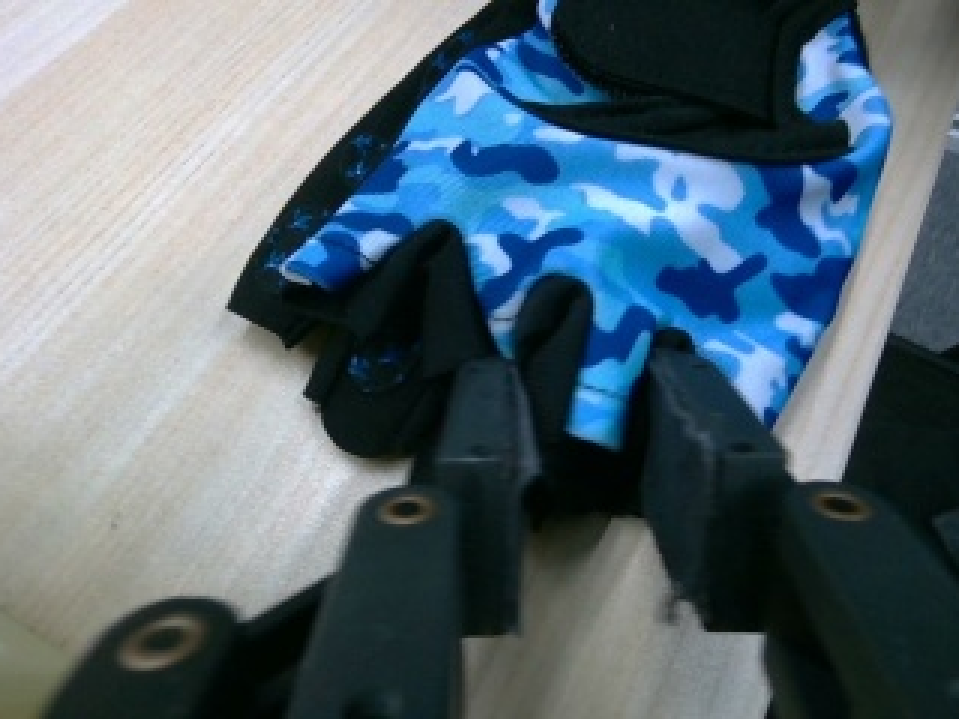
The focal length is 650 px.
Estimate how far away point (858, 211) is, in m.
0.123
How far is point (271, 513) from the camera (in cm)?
10.8
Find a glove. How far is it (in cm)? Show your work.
Position in the image: (597, 187)
Edges: (271, 227), (861, 227)
Size in the image = 861 − 271 = 590 px
Physical size ≈ 11.1 cm
Distance = focal length × physical size / size in the image = 650 × 11.1 / 590 = 12.2 cm
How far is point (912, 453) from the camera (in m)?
0.227
